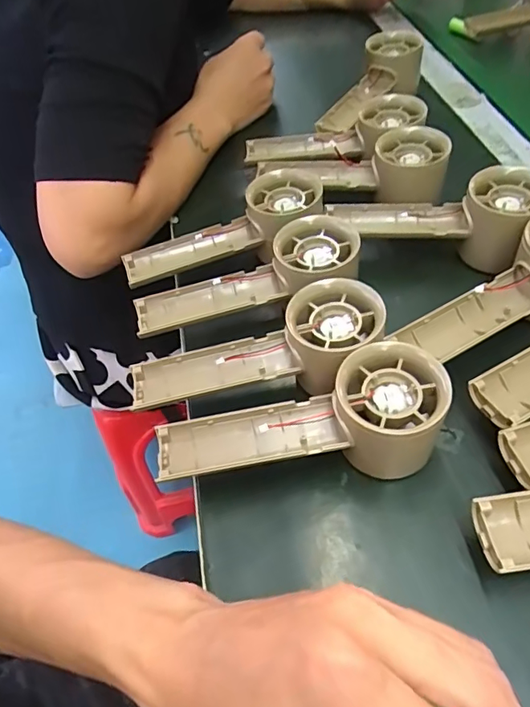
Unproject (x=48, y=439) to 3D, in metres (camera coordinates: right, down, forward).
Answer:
(-0.587, 0.232, 1.347)

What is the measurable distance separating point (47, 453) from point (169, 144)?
1139 millimetres

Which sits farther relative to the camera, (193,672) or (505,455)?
(505,455)

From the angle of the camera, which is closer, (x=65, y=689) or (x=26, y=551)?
(x=26, y=551)

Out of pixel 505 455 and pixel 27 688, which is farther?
pixel 27 688

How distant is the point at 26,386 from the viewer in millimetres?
1359

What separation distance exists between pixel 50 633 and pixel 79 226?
27.6 cm

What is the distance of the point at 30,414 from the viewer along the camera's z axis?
4.345 feet

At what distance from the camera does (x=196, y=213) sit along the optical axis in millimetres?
473

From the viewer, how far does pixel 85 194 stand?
37.1 cm

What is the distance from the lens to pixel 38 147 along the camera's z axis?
0.452 metres

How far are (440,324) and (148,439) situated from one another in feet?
2.061

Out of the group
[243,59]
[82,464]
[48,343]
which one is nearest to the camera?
[243,59]

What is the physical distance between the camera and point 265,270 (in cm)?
35.3

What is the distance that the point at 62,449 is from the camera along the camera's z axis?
4.459ft

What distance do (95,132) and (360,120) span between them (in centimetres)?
23.1

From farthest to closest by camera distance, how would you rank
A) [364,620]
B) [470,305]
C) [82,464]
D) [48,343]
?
1. [82,464]
2. [48,343]
3. [470,305]
4. [364,620]

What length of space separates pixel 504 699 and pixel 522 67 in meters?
0.745

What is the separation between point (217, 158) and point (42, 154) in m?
0.163

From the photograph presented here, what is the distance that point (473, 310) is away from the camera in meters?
0.318

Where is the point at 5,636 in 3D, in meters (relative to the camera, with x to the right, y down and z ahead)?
(-0.128, 0.139, 0.244)

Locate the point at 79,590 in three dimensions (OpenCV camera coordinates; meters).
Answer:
(-0.085, 0.109, 0.229)

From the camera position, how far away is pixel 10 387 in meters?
1.380
